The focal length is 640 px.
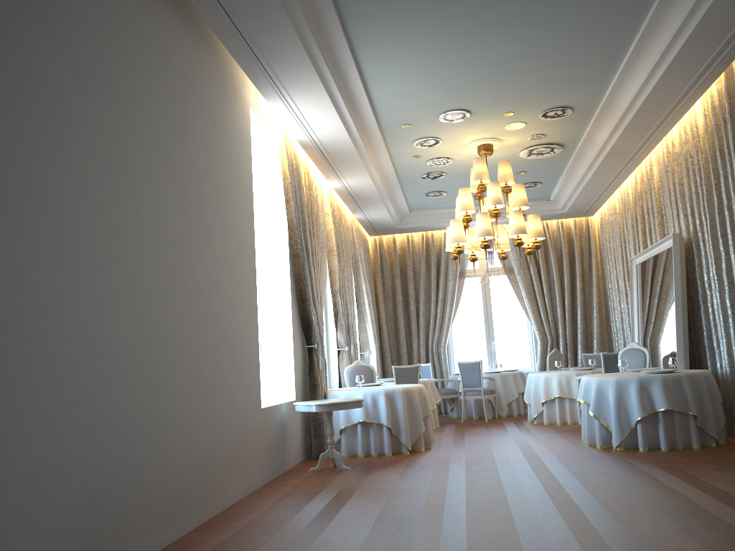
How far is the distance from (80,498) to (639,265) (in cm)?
920

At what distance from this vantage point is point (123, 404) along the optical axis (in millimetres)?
3963

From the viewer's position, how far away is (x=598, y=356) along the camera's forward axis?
12.3 m

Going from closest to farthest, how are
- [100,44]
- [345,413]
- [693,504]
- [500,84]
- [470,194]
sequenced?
[100,44] < [693,504] < [500,84] < [345,413] < [470,194]

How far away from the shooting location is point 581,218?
14.2 meters

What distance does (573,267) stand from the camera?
1406 centimetres

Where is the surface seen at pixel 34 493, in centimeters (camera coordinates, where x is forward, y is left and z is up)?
(309, 162, -106)

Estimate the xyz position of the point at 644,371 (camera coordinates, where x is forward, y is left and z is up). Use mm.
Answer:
(7530, -3273, -1134)

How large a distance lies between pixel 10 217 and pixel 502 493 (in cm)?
422

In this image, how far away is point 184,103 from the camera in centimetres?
527

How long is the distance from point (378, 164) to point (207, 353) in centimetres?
544

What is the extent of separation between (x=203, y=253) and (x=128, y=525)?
2292 mm

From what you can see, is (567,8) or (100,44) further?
(567,8)

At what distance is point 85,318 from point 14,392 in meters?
0.69

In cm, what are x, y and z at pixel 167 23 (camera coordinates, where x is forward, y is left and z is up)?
(508, 159, 201)

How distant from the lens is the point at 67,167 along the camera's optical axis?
3.58 m

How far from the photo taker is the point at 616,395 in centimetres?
739

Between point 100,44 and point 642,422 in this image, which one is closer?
point 100,44

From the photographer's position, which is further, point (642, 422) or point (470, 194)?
point (470, 194)

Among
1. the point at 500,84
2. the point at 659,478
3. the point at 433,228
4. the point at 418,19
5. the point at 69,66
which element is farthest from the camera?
the point at 433,228

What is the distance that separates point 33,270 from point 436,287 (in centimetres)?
1151

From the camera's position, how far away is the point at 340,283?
35.2ft

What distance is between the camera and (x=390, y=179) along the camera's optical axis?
10885 millimetres
